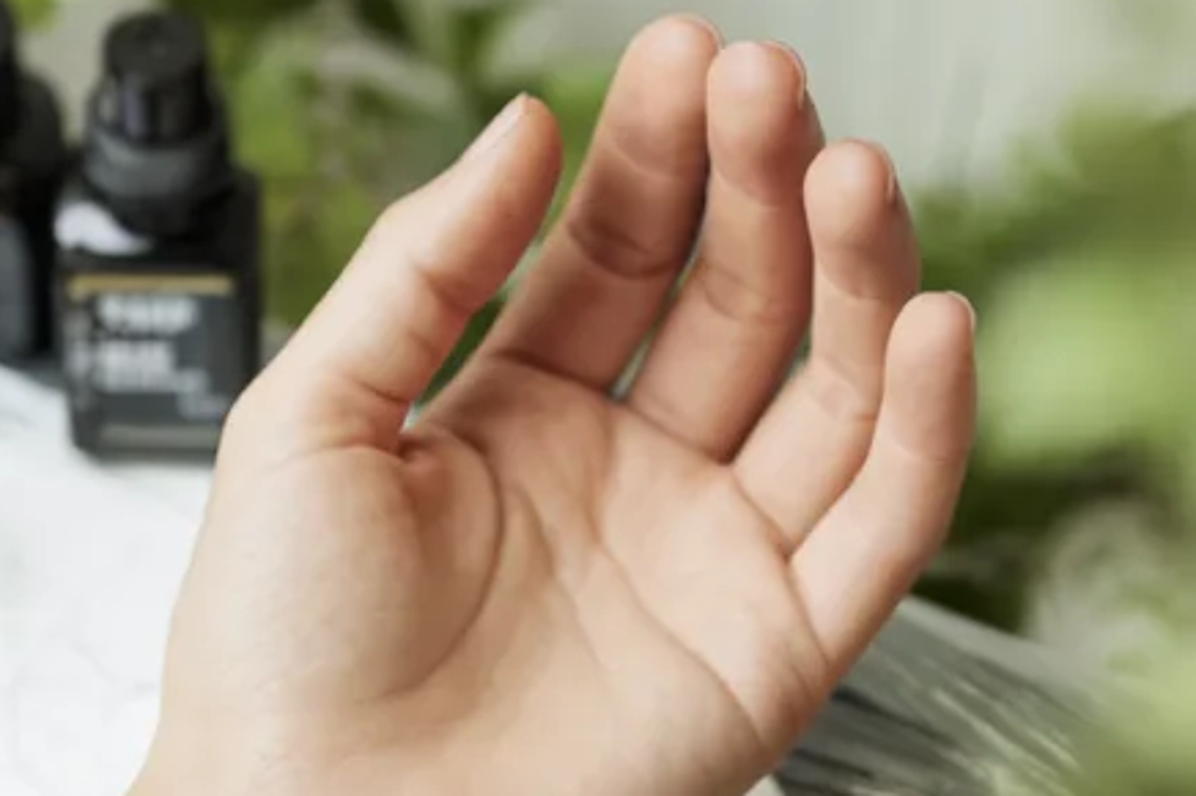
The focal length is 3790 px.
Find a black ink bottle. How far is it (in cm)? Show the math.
Pixel: (154, 251)
Edge pixels: (154, 448), (160, 9)
Size in the image = sqrt((160 - 154)**2 + (448 - 9)**2) = 439 px
Physical size ~ 7.5 cm
Distance = focal length * physical size / size in the image = 3790 * 7.5 / 439 = 64.7 cm
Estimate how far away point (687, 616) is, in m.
0.603
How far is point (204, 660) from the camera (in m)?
0.588
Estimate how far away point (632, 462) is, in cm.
62.2
